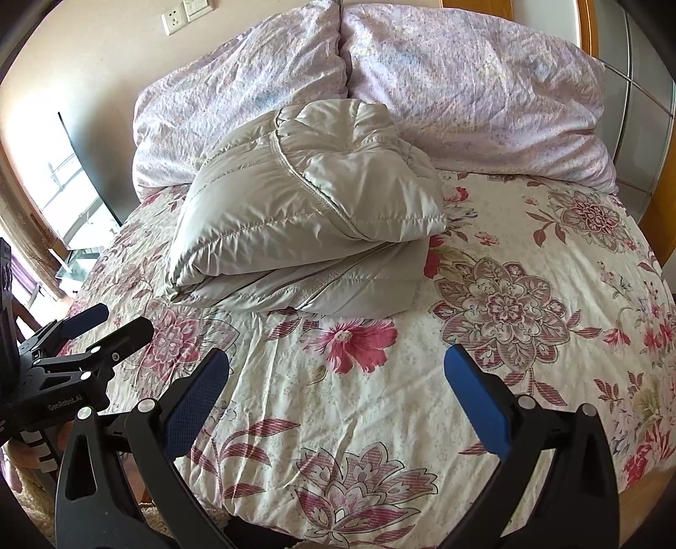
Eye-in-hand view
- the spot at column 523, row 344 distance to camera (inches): 7
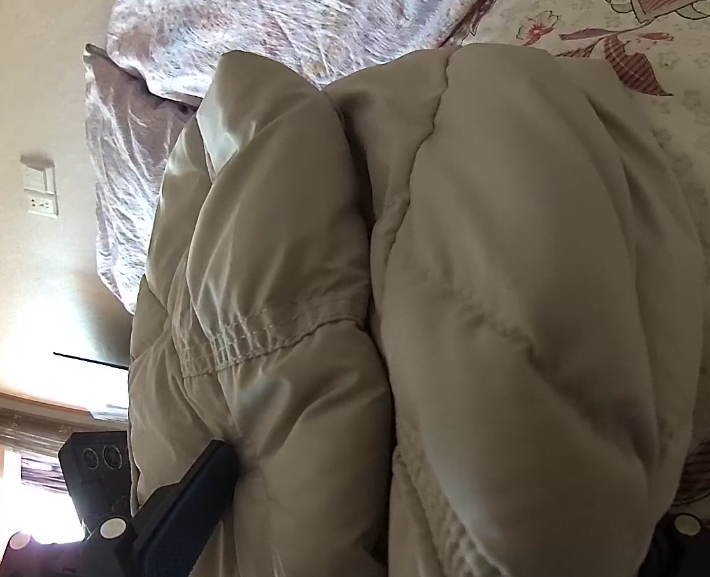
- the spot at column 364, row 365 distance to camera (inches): 3
